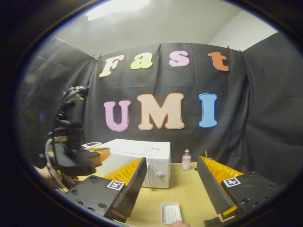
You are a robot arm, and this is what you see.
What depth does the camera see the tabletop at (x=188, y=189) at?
About 0.370 m.

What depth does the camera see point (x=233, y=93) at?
About 0.634 m.

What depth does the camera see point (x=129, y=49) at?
About 0.918 m.

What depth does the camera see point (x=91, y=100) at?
About 0.938 m.

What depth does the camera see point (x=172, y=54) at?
About 0.798 m.

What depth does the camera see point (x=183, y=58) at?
About 0.776 m.

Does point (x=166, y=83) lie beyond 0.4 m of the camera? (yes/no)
Yes.

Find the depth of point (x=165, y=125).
About 0.743 m.

